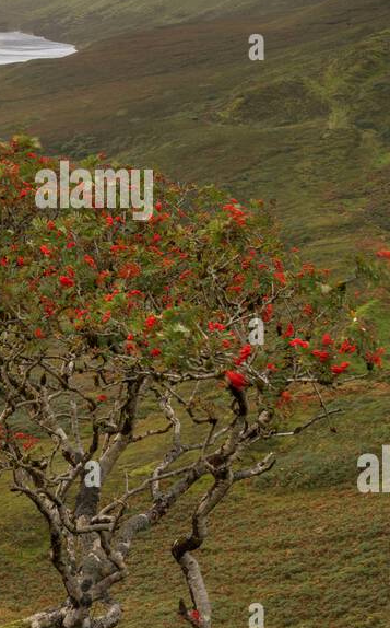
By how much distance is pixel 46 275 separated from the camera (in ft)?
54.5

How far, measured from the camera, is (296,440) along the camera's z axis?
156 ft

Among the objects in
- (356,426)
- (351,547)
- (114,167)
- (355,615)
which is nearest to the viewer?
(114,167)

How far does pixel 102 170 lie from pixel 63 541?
7274mm

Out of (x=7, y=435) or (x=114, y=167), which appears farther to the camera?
(x=114, y=167)

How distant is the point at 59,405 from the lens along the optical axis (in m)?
52.3

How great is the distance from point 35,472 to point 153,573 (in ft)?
66.9

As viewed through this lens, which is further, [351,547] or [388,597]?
[351,547]

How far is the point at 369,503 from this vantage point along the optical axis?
38036 mm

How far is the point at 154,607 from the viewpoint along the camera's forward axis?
108 feet

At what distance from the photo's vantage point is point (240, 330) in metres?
17.3

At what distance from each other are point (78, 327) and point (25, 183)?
11.3 ft

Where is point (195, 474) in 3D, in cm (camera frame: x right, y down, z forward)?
(-3, 297, 1797)

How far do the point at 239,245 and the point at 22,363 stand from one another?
4626mm

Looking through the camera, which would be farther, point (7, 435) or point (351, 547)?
point (351, 547)

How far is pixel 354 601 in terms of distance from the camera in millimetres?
29351

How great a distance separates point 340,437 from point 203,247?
29.2 meters

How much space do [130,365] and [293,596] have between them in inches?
654

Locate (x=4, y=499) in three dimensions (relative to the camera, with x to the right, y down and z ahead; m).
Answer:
(-9.82, 9.52, 48.63)

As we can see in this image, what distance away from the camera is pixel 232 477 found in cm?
1748

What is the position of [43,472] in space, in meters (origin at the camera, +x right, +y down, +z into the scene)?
(-2.92, 3.02, 18.14)

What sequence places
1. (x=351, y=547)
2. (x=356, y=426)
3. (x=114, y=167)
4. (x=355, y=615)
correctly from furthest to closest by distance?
(x=356, y=426)
(x=351, y=547)
(x=355, y=615)
(x=114, y=167)

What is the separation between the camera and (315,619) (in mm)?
29055
